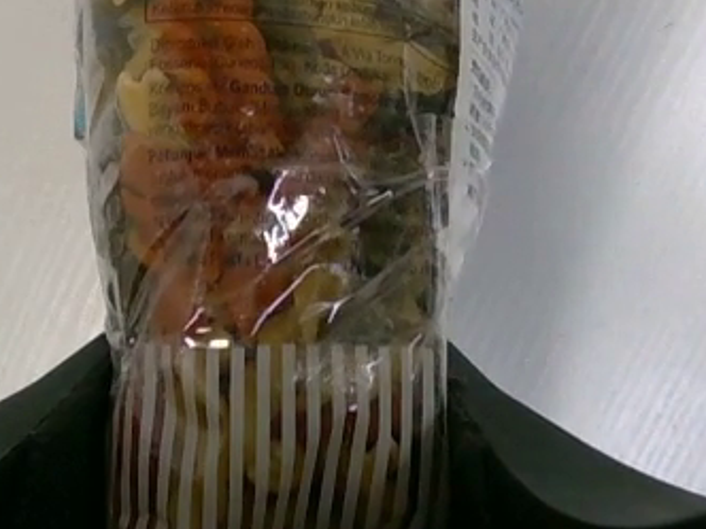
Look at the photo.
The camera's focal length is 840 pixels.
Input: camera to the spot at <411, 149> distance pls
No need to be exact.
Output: 116 mm
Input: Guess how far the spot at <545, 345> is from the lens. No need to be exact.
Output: 244 mm
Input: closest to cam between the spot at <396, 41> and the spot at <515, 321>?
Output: the spot at <396, 41>
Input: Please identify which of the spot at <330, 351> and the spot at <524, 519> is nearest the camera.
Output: the spot at <524, 519>
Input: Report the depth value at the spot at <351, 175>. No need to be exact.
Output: 112 mm
